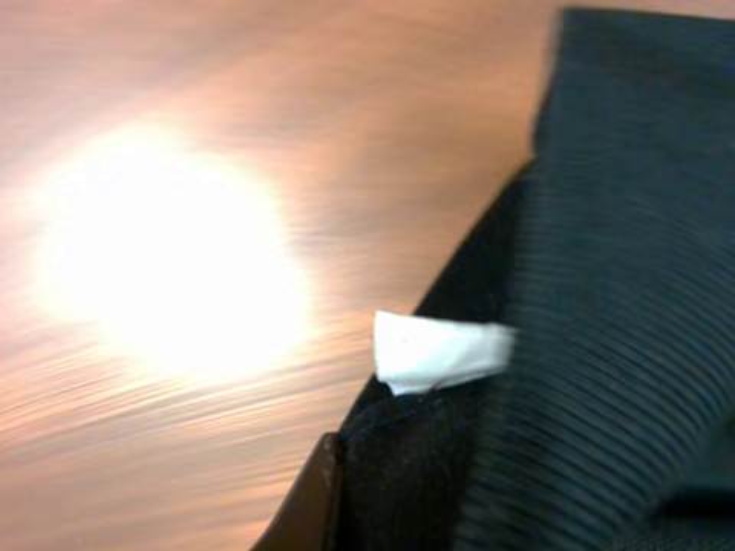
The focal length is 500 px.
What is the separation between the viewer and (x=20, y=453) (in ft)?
0.985

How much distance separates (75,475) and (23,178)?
6.89 inches

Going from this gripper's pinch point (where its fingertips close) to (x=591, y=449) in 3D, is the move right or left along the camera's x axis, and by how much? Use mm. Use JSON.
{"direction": "right", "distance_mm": 43}

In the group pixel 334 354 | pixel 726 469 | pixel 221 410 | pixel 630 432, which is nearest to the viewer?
pixel 630 432

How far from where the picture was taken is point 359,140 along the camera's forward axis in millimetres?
223

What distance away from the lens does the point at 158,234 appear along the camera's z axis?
255 mm

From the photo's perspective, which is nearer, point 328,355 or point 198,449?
point 328,355

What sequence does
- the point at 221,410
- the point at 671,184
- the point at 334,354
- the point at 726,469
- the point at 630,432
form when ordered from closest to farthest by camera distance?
1. the point at 630,432
2. the point at 671,184
3. the point at 726,469
4. the point at 334,354
5. the point at 221,410

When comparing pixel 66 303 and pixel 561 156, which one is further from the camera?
pixel 66 303

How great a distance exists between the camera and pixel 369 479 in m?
0.073

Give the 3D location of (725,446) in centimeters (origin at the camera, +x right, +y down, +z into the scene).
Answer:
(11.7, 5.6, 16.2)

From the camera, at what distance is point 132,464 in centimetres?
28.0

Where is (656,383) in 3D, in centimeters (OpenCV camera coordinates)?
(6.2, 2.3, 10.7)

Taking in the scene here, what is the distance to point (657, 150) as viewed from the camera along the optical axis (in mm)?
146

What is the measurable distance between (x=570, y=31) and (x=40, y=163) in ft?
0.886

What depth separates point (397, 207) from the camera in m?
0.223

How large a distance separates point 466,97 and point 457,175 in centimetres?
3.3

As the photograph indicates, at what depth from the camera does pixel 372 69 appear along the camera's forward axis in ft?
0.713

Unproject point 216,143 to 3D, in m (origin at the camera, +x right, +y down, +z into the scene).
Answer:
(-0.073, -0.064, 0.240)

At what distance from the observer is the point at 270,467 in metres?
0.257

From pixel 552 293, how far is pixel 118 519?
0.952 ft

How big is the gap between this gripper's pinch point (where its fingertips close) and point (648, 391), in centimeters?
6.2

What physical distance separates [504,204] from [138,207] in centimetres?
18.3

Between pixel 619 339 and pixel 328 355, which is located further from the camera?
pixel 328 355

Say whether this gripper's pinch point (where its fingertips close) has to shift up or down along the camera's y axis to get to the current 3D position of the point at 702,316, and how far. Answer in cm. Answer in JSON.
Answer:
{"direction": "up", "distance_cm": 2.5}

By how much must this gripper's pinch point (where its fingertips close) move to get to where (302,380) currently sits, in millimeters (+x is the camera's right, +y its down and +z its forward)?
(-31, 17, 151)
